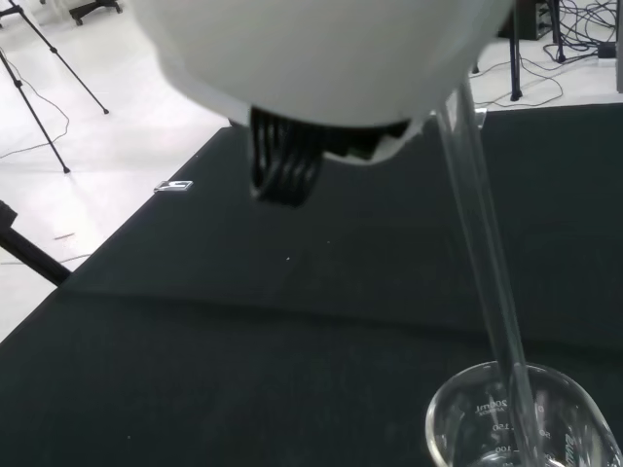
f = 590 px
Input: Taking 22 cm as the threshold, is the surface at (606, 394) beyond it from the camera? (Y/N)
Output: Y.
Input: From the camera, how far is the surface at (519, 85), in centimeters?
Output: Close to 236 cm.
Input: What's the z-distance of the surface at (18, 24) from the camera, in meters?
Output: It's about 6.04 m away.
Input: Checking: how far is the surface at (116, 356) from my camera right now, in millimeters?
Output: The surface at (116, 356) sits about 478 mm away.
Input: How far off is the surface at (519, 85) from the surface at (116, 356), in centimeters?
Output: It comes to 222 cm.
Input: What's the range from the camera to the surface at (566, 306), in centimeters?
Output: Estimated at 41 cm.
